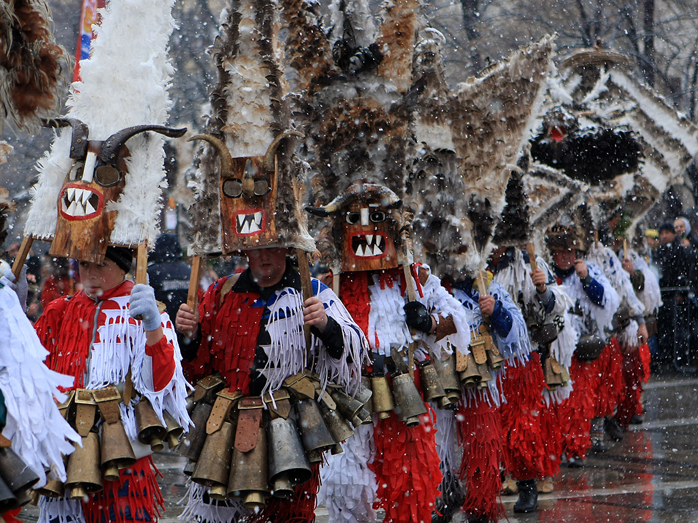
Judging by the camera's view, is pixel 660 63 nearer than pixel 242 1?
No

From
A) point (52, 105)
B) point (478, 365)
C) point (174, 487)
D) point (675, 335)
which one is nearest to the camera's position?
point (52, 105)

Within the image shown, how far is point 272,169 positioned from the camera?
8359 mm

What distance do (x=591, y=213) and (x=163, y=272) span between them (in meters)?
4.75

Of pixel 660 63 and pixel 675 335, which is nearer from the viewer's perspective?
pixel 675 335

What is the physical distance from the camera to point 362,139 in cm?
1029

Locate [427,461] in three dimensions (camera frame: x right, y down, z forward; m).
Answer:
(0.45, 1.15, 9.96)

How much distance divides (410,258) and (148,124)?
117 inches

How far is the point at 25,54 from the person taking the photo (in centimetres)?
636

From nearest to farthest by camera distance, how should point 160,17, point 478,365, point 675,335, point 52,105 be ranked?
point 52,105
point 160,17
point 478,365
point 675,335

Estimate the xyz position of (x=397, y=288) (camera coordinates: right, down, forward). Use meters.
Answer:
(0.30, 0.17, 10.71)

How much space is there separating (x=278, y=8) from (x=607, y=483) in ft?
23.4

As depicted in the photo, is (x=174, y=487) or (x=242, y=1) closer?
(x=242, y=1)

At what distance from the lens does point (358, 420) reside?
8.62 meters

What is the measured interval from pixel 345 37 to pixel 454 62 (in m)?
22.6

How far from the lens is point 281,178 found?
8.41 meters

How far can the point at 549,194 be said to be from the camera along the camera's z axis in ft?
56.6

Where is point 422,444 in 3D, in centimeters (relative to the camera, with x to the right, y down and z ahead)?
(43, 106, 1002)

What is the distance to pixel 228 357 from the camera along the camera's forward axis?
28.3ft

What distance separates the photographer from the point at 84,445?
24.1 ft

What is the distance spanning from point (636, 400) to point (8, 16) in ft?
47.1

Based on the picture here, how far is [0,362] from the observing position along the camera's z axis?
5.50 m

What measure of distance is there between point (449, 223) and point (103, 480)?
505cm
